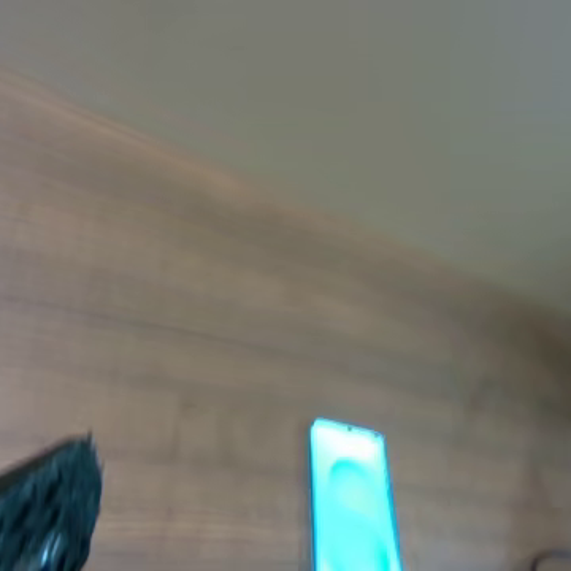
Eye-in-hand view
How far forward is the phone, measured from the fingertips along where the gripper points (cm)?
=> ~21.1 centimetres
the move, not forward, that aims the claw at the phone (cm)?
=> 0.1 centimetres to the right and 22.4 centimetres down
